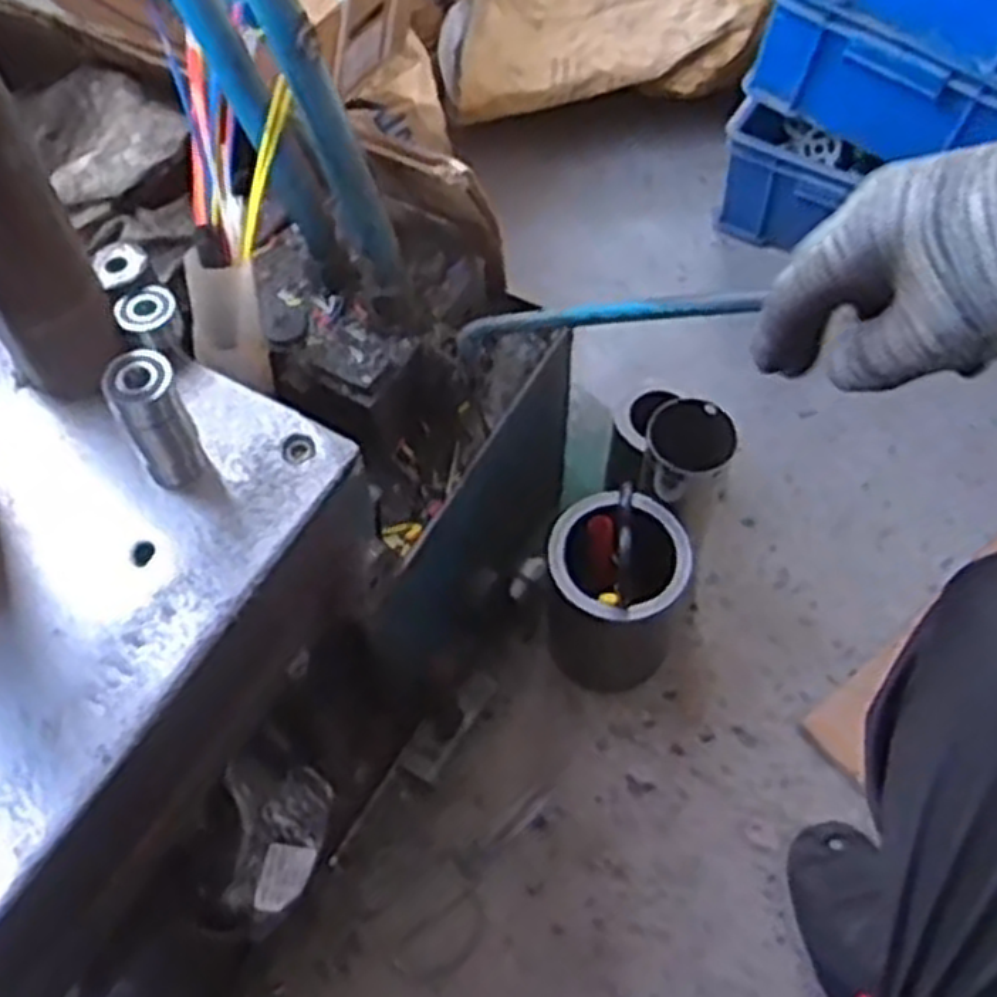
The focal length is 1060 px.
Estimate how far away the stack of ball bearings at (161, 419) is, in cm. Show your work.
Opposite edges: (124, 353), (190, 486)
True size ≈ 8.2 cm
Apparent size = sqrt((190 - 124)^2 + (486 - 353)^2) = 148 px
Depth = focal length * true size / apparent size = 1060 * 8.2 / 148 = 58.7 cm
